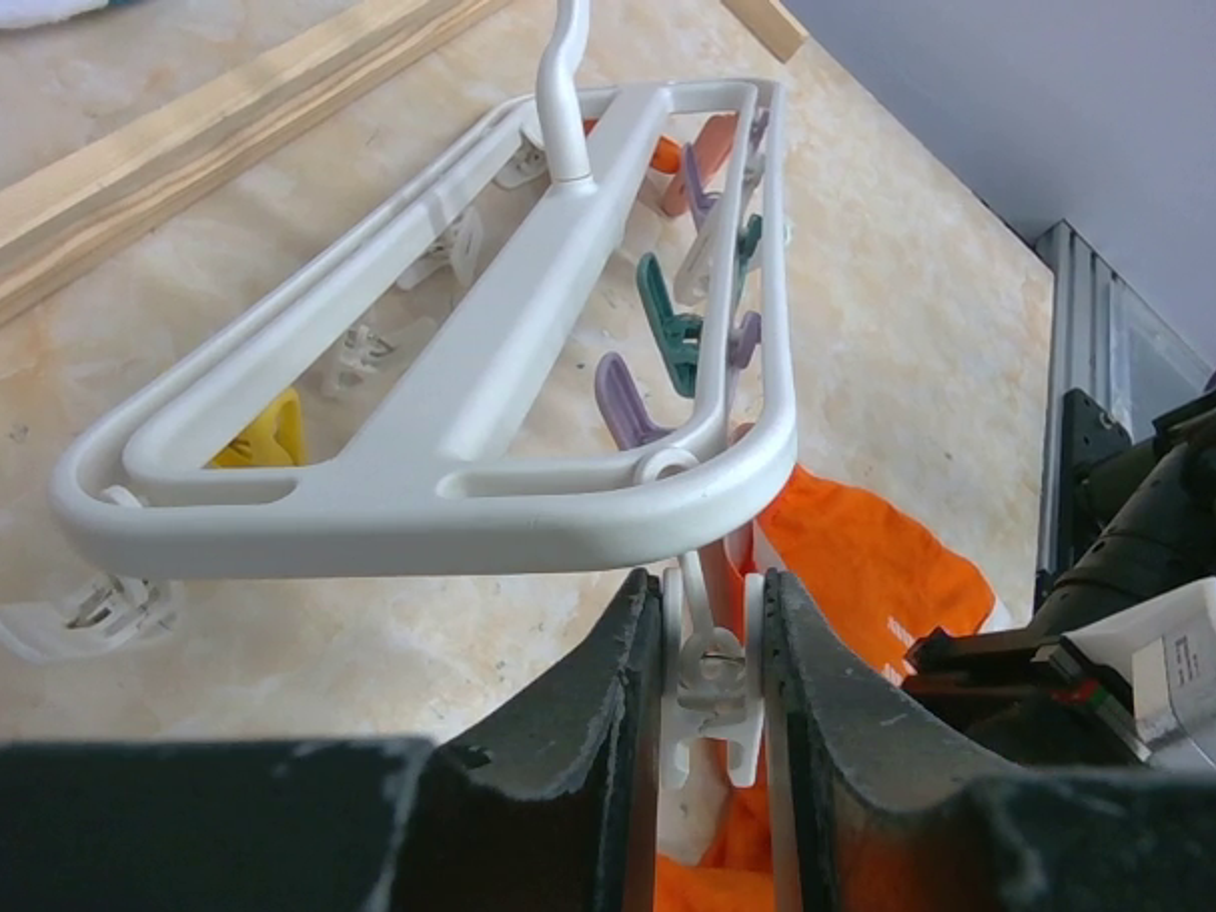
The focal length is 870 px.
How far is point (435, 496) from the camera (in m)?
0.137
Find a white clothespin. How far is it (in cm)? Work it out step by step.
Pixel: (119, 610)
Edges: (78, 589), (97, 655)
Size in pixels = √((97 − 78)² + (655 − 589)²) = 69 px
True size ≈ 2.0 cm
Depth = focal length × true size ÷ size in pixels = 870 × 2.0 ÷ 69 = 25.2 cm
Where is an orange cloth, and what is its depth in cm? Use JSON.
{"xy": [892, 586], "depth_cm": 43.0}
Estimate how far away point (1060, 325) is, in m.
0.697
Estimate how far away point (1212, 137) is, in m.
0.698
